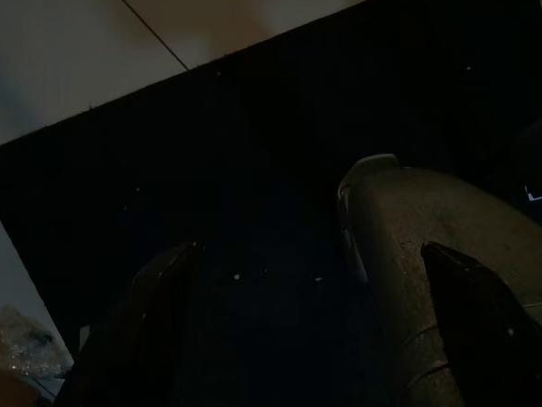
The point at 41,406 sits 738 millimeters from the camera.
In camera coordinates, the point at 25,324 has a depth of 698 millimeters.
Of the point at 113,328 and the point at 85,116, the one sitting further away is the point at 85,116.
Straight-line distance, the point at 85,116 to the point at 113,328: 641 millimeters.
